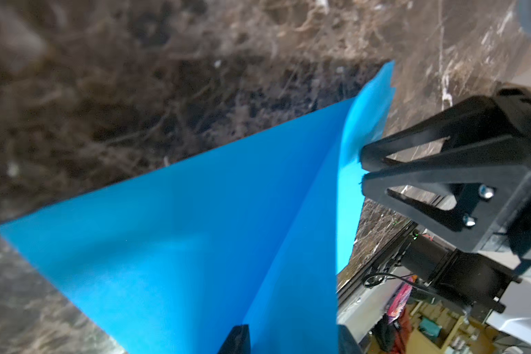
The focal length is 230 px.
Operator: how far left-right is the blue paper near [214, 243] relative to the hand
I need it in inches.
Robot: left 1.5
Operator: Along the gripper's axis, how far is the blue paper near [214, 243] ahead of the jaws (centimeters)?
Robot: 3.3
